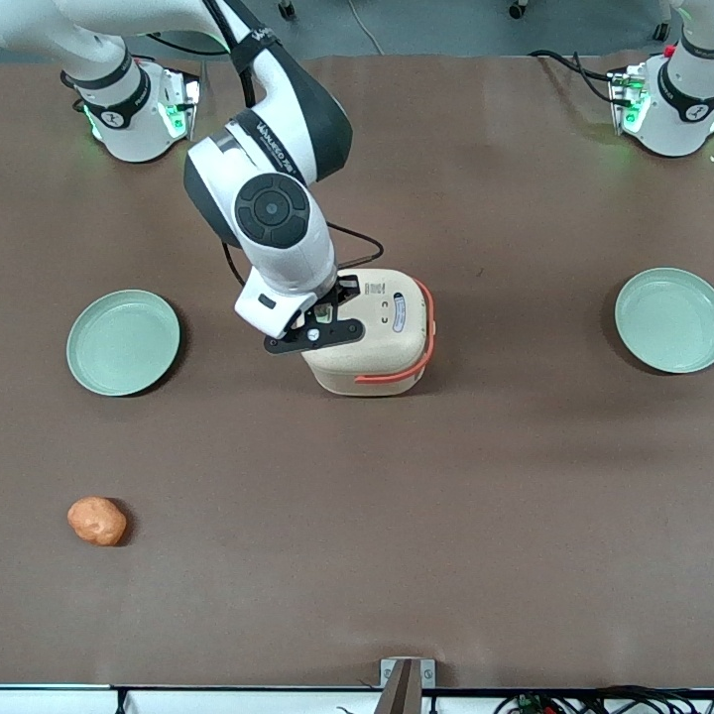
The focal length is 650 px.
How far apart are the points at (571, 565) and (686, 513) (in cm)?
20.5
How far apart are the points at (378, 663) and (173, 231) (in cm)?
84.3
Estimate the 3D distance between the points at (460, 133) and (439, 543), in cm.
78.2
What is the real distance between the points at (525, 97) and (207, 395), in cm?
86.4
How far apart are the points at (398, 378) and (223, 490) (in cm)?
35.7
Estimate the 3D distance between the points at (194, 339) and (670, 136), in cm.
96.3
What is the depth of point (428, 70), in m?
1.352
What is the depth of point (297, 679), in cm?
96.7
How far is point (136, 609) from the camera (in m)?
1.005
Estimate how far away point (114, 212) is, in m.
1.257
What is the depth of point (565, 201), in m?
1.252
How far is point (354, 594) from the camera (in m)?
1.006
